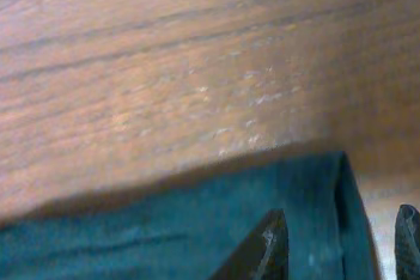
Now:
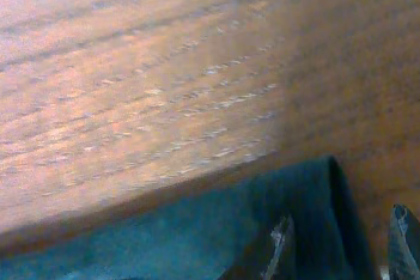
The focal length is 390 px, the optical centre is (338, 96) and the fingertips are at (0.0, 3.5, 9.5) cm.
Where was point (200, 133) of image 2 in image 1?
[236, 123]
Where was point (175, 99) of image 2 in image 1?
[218, 96]
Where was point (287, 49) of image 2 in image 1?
[309, 62]
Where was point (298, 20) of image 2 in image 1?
[318, 40]
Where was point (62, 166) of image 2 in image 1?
[122, 145]
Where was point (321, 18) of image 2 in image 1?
[335, 40]
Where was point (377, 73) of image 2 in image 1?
[376, 83]
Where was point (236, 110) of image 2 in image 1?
[266, 106]
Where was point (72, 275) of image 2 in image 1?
[133, 230]
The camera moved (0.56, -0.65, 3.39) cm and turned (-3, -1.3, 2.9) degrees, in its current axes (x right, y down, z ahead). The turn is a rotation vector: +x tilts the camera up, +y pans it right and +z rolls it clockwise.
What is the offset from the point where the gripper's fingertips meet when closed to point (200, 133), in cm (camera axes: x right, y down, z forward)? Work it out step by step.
Same point in image 1: (236, 123)
Lens distortion: small
Without the rotation = (236, 123) rotated by (3, 1.3, -2.9) degrees = (247, 107)
Parallax in x = 247 - 200 = 47 px
Pixels from centre = 247 - 338 = -91 px
Depth = (focal length * move right - pixels from centre * move ahead) / parallax = (390 * 0.56 - (-91) * 3.39) / 47 = (218.4 - (-308.49)) / 47 = 526.89 / 47 = 11.2 cm
Right of the camera = (x - centre x) * depth / focal length = (200 - 338) * 11.2 / 390 = -4.0 cm
Down from the camera = (y - centre y) * depth / focal length = (133 - 96) * 11.2 / 390 = 1.1 cm
From the fingertips = (right, down, depth) - fingertips = (-4.0, 1.1, 11.2) - (0.0, 3.5, 9.5) = (-4.0, -2.4, 1.7) cm
If I closed now, would that point be between the fingertips? no
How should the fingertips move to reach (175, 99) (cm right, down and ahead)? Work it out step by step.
Same point in image 1: (218, 96)
Lens distortion: small
Without the rotation = (218, 96) rotated by (3, 1.3, -2.9) degrees = (227, 81)
Parallax in x = 227 - 175 = 52 px
Pixels from centre = 227 - 338 = -111 px
Depth = (focal length * move right - pixels from centre * move ahead) / parallax = (390 * 0.56 - (-111) * 3.39) / 52 = (218.4 - (-376.29)) / 52 = 594.69 / 52 = 11.4 cm
Right of the camera = (x - centre x) * depth / focal length = (175 - 338) * 11.4 / 390 = -4.8 cm
Down from the camera = (y - centre y) * depth / focal length = (99 - 96) * 11.4 / 390 = 0.1 cm
From the fingertips = (right, down, depth) - fingertips = (-4.8, 0.1, 11.4) - (0.0, 3.5, 9.5) = (-4.8, -3.4, 1.9) cm
If I closed now, would that point be between the fingertips? no
